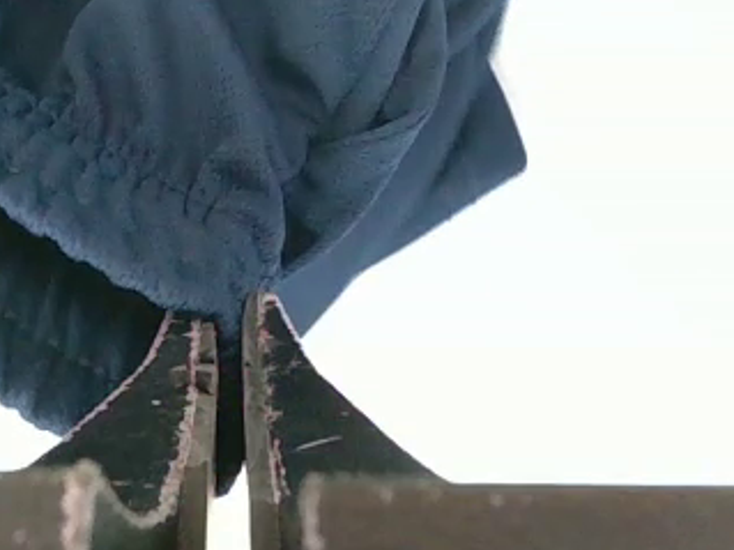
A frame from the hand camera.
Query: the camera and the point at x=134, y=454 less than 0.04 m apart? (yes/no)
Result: No.
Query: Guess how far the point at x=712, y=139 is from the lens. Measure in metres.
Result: 0.22 m.
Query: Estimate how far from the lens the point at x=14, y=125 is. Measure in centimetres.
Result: 16 cm.
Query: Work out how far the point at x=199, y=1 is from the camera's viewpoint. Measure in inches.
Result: 7 in.
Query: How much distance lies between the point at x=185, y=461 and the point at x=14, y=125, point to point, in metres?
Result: 0.10 m.
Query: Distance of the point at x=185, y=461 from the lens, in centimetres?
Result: 8 cm.
